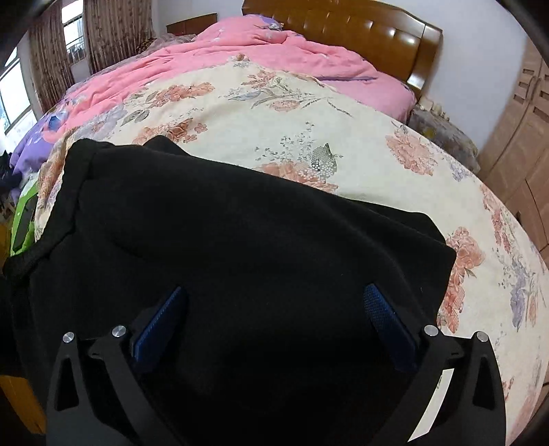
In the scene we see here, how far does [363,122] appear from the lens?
27.7cm

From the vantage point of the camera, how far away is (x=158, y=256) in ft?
0.33

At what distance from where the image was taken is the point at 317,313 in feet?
0.31

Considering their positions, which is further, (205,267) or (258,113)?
(258,113)

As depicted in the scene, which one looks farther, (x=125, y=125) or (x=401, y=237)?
(x=125, y=125)

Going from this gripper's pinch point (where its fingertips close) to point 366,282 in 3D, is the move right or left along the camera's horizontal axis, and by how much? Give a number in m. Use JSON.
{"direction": "right", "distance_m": 0.048}

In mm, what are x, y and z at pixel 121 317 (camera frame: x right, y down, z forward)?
(-82, 47, 82)

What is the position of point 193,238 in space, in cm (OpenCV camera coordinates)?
(-4.4, 0.6, 10.6)

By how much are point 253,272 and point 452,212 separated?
9.63 inches

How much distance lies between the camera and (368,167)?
0.22 metres

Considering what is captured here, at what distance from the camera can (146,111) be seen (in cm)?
29.7

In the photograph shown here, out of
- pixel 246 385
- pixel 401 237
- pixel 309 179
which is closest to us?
pixel 246 385

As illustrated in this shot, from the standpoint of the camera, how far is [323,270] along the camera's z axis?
106mm

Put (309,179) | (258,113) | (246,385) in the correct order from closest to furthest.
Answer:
1. (246,385)
2. (309,179)
3. (258,113)

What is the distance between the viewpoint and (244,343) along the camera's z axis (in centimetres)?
8.6

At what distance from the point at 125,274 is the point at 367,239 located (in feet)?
0.46

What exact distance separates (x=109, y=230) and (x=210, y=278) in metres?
0.07

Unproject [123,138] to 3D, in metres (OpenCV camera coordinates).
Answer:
(-0.241, -0.141, 0.249)

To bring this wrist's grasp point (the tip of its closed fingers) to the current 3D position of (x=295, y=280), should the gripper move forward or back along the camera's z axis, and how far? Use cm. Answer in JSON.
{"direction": "back", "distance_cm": 2.7}

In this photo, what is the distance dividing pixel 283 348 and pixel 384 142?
282 millimetres

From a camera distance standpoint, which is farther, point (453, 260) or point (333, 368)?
point (453, 260)

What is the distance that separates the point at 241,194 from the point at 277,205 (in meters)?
0.02

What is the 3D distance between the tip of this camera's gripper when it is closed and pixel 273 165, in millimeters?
129

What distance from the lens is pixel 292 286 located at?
0.10 m

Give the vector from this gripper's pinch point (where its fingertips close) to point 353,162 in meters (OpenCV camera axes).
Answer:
(0.087, -0.111, 0.093)

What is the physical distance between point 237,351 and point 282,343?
21 millimetres

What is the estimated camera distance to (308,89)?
338mm
